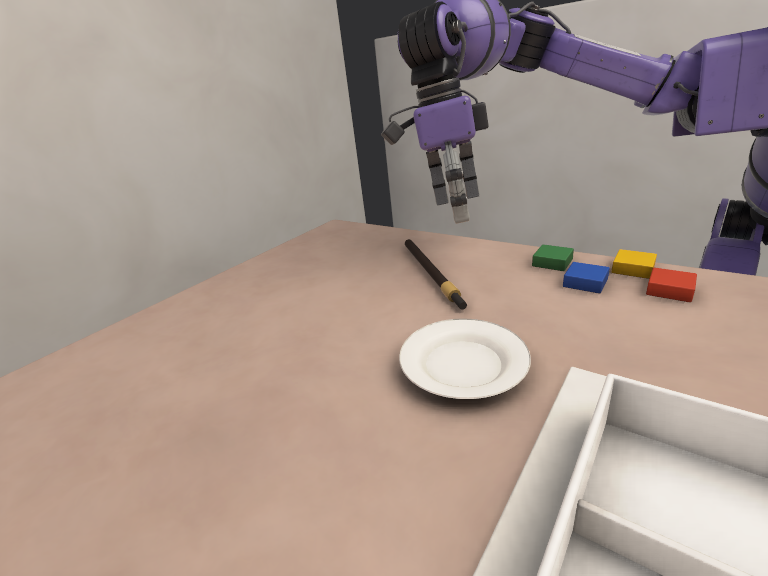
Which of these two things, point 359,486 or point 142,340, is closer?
point 359,486

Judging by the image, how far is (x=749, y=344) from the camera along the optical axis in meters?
0.437

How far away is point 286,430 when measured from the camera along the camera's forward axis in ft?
1.311

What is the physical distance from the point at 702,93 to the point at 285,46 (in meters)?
1.454

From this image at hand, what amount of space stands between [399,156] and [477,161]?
1.533 ft

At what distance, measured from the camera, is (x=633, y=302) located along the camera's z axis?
20.92 inches

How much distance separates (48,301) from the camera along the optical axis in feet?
3.773

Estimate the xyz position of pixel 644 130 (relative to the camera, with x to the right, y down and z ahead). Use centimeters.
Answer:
(101.2, -61.2, 158.8)

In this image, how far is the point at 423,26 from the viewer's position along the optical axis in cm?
53.0

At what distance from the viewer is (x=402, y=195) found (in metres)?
2.392

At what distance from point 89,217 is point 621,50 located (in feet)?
4.526

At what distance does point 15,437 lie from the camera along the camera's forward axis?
433mm

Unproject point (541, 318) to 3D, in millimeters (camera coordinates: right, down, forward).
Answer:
(201, 39, 522)

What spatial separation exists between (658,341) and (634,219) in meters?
1.533

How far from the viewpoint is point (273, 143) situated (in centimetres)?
165.4

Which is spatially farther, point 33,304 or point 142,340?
point 33,304

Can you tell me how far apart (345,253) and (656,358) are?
1.729 feet

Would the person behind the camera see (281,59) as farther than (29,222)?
Yes

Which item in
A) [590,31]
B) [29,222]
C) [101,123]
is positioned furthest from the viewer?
[590,31]

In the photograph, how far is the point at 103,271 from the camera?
1247 millimetres

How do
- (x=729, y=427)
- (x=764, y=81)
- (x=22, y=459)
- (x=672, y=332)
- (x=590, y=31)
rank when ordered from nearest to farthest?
(x=729, y=427) < (x=22, y=459) < (x=672, y=332) < (x=764, y=81) < (x=590, y=31)

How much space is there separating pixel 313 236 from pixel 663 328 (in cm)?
65.7

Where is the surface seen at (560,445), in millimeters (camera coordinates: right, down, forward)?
(149, 133, 345)
